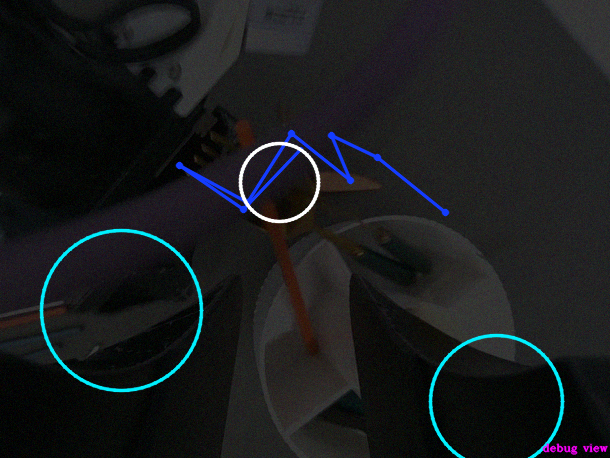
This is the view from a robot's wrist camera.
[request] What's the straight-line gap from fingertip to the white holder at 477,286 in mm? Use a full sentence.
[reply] Distance from the claw tips to the white holder at 477,286 is estimated at 130mm.
